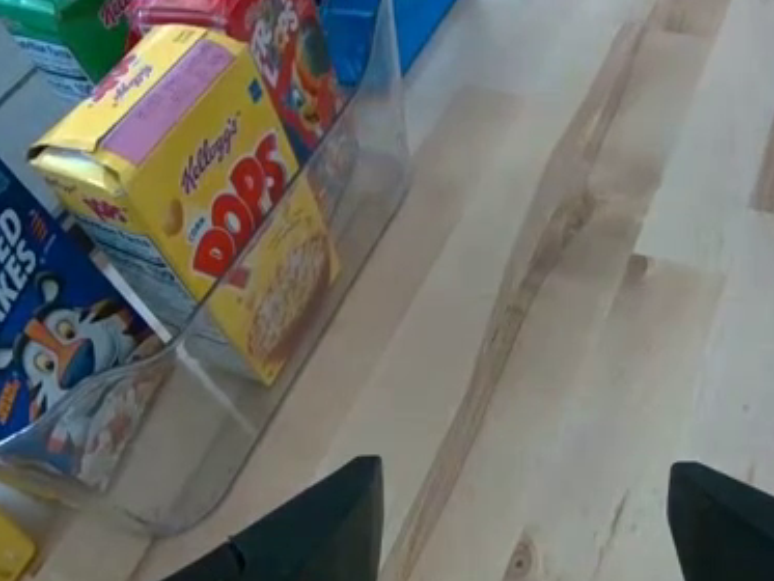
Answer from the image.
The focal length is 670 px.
> Is the yellow box at (167, 164) less than 10 cm in width?
yes
> Which horizontal direction must the yellow box at (167, 164) itself travel to be centred in the picture?
right
